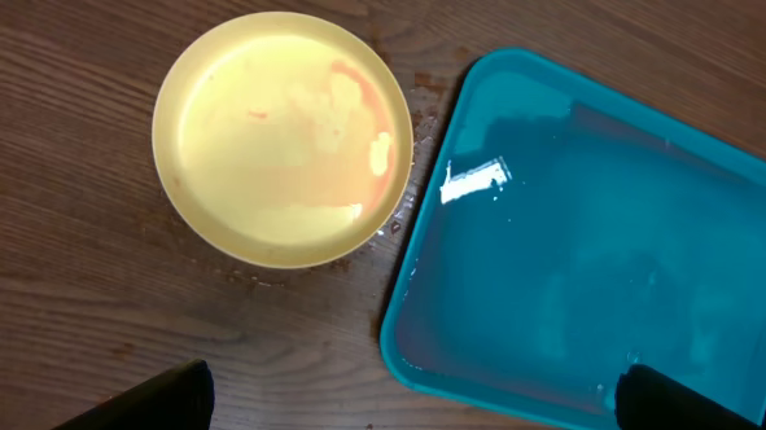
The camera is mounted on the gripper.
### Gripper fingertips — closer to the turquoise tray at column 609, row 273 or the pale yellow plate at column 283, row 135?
the pale yellow plate

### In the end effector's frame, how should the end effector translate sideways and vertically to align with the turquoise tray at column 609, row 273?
right 184 mm, then down 138 mm

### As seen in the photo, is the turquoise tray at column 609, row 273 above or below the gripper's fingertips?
above

